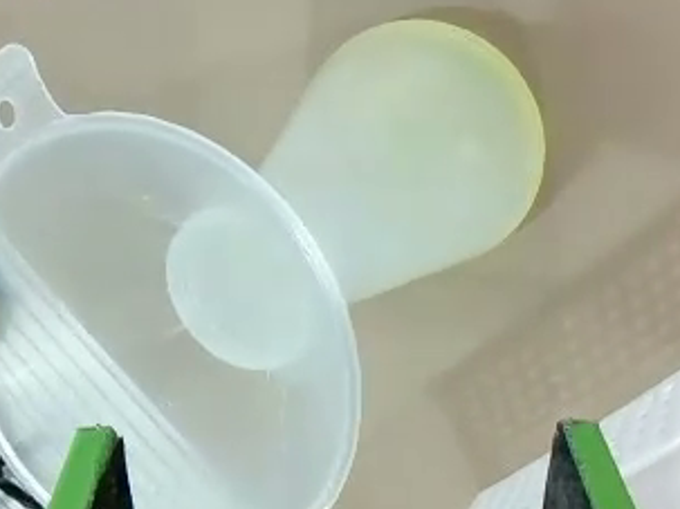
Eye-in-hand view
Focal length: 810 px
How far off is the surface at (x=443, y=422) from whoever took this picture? 15.8 inches
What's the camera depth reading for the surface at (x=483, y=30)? 12.8 inches
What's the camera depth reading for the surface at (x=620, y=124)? 12.4 inches
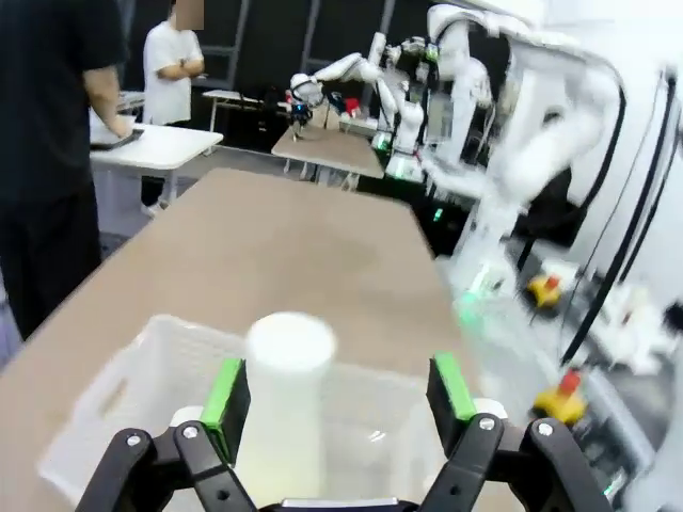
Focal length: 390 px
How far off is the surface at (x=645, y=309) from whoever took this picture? 45.3 inches
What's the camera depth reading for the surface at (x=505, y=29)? 29.0 inches
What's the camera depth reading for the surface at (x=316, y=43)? 178.2 inches
